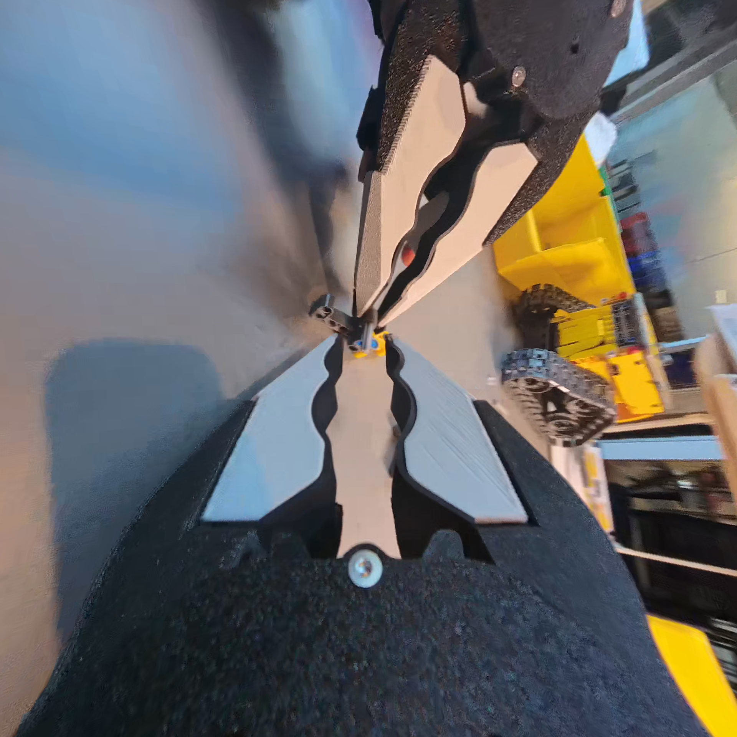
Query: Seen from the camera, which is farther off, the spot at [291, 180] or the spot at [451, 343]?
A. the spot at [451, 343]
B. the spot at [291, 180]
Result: A
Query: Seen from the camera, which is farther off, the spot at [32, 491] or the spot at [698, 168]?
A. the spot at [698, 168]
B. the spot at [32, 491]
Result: A
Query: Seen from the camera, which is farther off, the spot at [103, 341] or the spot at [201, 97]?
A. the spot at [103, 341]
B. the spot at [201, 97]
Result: B
